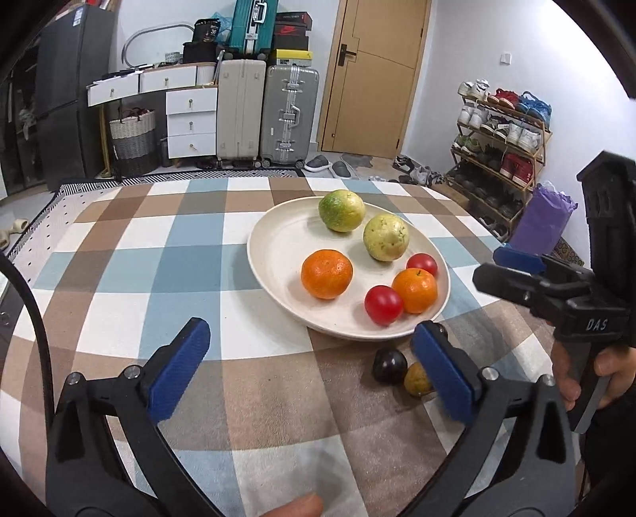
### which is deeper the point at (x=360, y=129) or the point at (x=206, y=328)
The point at (x=360, y=129).

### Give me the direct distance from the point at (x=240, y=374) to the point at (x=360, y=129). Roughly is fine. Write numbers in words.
Two hundred sixty centimetres.

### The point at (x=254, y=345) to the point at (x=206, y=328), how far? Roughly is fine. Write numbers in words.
Nine centimetres.

